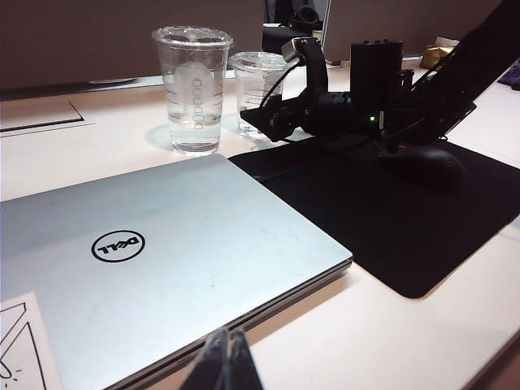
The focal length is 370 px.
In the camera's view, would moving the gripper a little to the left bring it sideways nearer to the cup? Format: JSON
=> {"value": "yes"}
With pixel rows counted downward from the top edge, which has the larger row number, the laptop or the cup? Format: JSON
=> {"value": "the laptop"}
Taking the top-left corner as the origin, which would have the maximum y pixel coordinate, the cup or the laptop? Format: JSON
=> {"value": "the laptop"}
